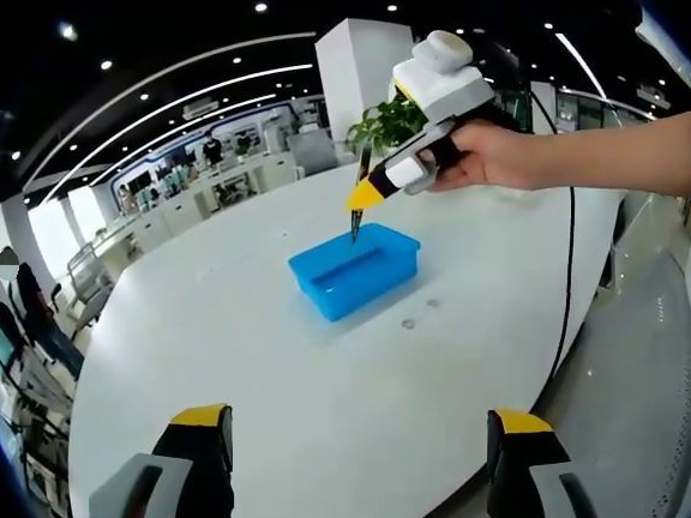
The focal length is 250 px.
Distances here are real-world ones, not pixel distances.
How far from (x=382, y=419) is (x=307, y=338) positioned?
14.7 centimetres

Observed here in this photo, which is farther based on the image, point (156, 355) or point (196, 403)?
point (156, 355)

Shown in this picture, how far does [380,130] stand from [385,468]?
2.535ft

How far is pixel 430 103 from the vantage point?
169mm

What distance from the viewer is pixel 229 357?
0.31 meters

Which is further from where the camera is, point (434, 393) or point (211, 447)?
point (434, 393)

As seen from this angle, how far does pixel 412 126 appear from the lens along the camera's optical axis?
0.58m

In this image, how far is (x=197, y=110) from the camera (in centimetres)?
363.7

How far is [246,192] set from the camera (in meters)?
4.25

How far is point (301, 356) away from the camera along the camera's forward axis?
0.953ft

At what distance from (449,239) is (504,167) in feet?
0.92

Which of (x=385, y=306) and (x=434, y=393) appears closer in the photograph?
(x=434, y=393)

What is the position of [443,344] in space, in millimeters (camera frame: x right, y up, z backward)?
(112, -97, -264)

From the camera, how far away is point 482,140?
0.575 feet

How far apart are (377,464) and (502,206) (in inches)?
24.22

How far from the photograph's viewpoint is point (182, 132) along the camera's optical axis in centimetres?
389.3

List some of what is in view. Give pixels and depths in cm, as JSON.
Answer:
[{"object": "tweezers", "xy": [356, 215], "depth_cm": 27.7}]

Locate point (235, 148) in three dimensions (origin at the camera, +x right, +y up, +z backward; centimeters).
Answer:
(-225.8, 231.7, -451.6)
